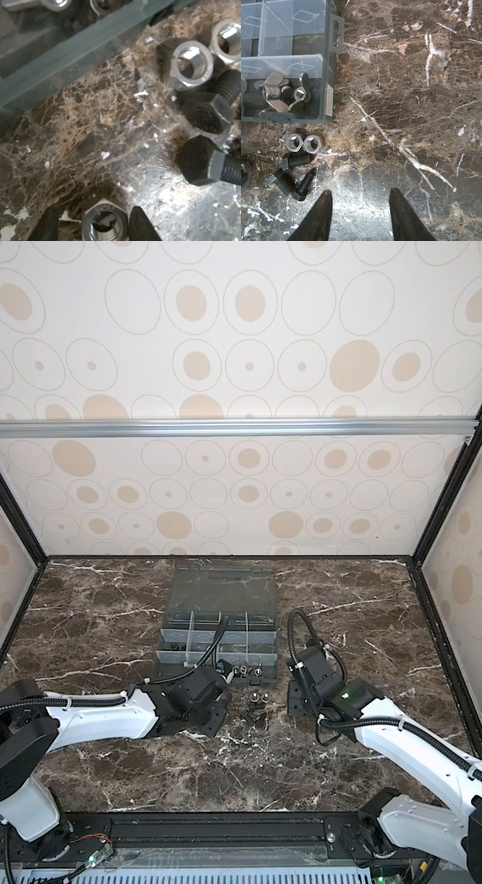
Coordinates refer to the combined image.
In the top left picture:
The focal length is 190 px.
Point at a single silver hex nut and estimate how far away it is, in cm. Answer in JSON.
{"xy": [103, 230], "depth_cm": 10.2}
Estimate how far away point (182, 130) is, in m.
0.112
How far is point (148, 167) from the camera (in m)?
0.110
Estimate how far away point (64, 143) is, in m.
0.109
